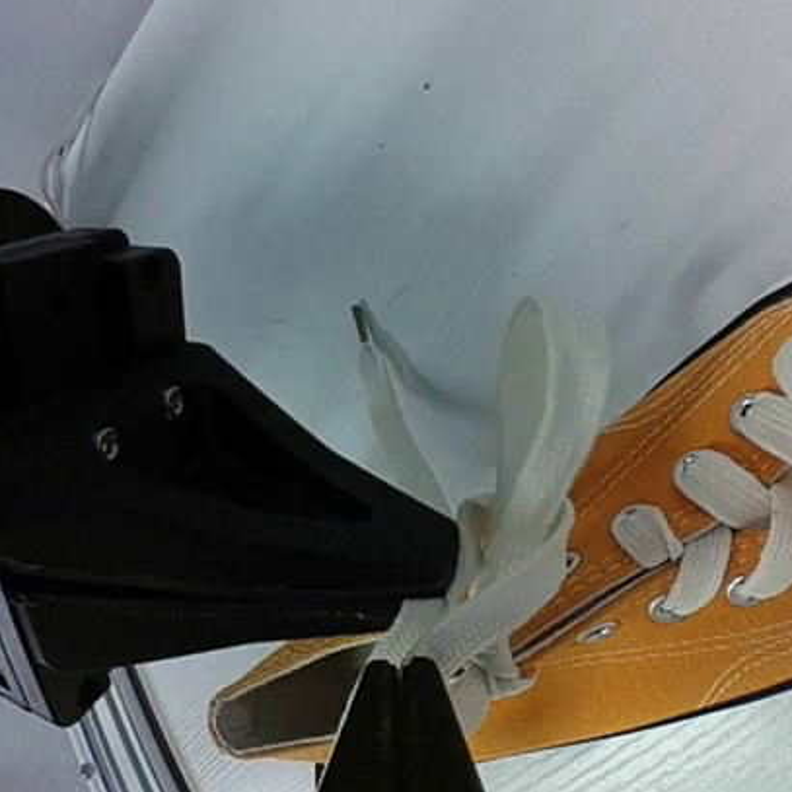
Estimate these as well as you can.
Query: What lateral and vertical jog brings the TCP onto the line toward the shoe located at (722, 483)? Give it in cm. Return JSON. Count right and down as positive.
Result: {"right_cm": 6.1, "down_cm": -0.9}
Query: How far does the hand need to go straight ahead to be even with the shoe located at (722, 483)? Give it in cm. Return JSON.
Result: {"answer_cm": 3.4}
